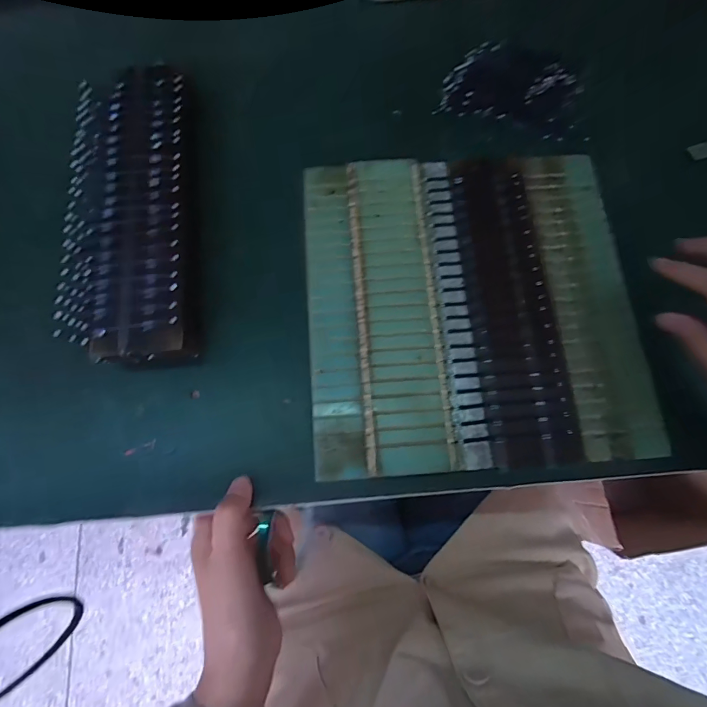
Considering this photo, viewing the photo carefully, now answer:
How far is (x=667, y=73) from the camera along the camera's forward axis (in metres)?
0.495

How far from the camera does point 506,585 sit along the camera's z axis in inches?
15.85

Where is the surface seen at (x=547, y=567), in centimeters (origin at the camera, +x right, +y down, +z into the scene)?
(20.2, 22.2, 42.5)

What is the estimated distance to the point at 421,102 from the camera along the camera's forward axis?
0.391m

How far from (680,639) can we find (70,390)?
4.239ft

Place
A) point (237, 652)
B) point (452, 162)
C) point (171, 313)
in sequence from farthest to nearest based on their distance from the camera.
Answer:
point (452, 162)
point (171, 313)
point (237, 652)

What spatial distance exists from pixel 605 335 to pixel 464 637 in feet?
0.844

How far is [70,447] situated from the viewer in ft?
0.984

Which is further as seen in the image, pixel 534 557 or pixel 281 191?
pixel 534 557

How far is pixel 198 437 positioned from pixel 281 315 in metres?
0.113

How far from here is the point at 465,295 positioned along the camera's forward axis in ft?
1.085

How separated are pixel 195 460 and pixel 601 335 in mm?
326

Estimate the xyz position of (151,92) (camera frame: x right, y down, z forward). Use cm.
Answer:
(-17.4, -22.6, 35.3)

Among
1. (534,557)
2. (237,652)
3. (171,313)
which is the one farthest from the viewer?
(534,557)

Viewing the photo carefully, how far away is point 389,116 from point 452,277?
0.178 metres

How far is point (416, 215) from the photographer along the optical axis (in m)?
0.348

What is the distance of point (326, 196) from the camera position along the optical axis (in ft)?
1.164

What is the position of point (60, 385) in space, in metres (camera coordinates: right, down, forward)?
(-0.224, 0.025, 0.312)

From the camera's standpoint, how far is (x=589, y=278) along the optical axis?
0.338 metres

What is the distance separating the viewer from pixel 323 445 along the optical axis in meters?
0.299

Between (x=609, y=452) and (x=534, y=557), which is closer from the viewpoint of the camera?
(x=609, y=452)

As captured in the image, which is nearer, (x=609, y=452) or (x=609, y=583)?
(x=609, y=452)

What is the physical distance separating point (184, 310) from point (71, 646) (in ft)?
3.384
